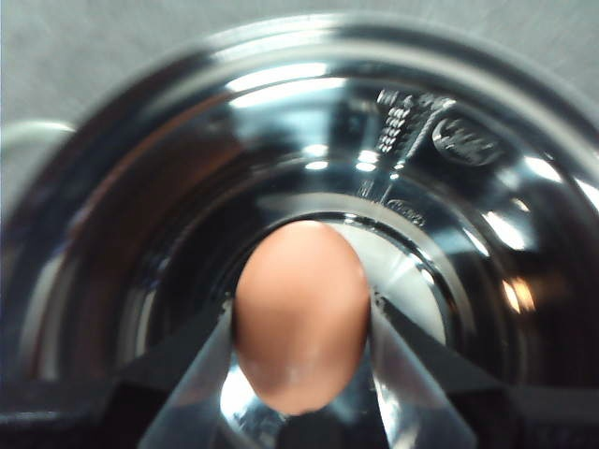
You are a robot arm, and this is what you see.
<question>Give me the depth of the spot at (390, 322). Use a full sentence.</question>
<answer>As far as I can tell, the spot at (390, 322) is 0.111 m from the camera.</answer>
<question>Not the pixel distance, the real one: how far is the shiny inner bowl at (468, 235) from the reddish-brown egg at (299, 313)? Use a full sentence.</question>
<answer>From the shiny inner bowl at (468, 235) to the reddish-brown egg at (299, 313) it is 0.126 m.</answer>
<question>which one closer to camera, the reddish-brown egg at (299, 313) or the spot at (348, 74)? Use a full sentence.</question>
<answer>Between the spot at (348, 74) and the reddish-brown egg at (299, 313), the nearer to the camera turns out to be the reddish-brown egg at (299, 313).</answer>
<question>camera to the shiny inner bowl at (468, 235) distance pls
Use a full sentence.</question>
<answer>As far as I can tell, the shiny inner bowl at (468, 235) is 0.206 m from the camera.</answer>
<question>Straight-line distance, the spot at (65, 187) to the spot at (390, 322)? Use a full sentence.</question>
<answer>Taking depth into account, the spot at (65, 187) and the spot at (390, 322) are 0.113 m apart.</answer>
